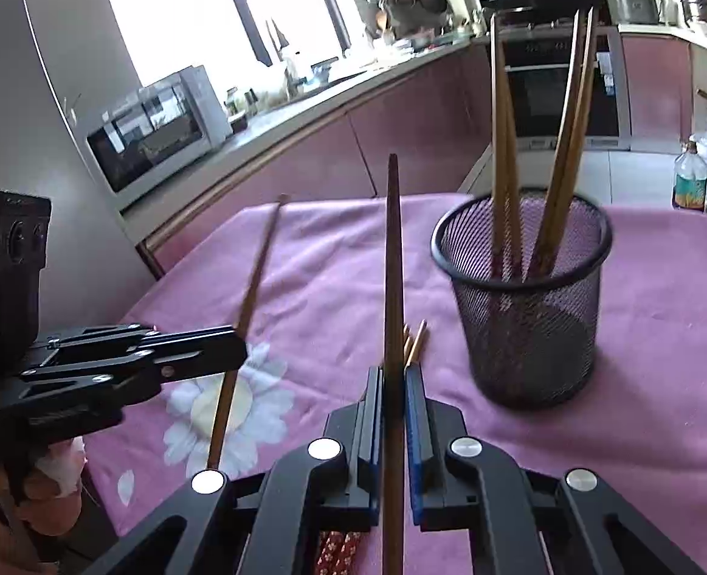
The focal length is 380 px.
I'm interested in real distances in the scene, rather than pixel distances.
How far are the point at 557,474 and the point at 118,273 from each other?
2.040 ft

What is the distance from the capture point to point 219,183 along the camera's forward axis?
2.457ft

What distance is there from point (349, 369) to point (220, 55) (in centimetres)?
165.8

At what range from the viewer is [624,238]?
0.790 feet

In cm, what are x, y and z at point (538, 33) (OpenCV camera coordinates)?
(98.8, -142.5, 152.8)

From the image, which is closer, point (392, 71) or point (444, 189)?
point (392, 71)

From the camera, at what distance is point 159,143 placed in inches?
30.41

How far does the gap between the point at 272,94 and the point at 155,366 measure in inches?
60.43

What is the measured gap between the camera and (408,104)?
52.34 inches

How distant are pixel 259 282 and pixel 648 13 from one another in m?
2.325

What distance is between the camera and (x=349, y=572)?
148 mm

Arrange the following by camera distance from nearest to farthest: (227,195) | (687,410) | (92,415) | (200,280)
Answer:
(92,415), (687,410), (200,280), (227,195)

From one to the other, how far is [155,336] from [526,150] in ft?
7.919

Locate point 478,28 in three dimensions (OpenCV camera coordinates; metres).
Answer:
(0.775, -1.698, 1.910)

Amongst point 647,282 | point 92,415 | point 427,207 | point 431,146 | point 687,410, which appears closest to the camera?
point 92,415

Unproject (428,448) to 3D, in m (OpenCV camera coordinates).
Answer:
(0.016, 0.036, 0.077)

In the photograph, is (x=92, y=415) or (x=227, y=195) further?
(x=227, y=195)

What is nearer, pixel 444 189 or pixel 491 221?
pixel 491 221

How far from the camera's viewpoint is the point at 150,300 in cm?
47.4

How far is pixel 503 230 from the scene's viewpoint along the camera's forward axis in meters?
0.185

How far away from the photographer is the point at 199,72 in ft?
2.665

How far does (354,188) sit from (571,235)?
99.0 centimetres

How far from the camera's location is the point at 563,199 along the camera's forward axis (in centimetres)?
16.3
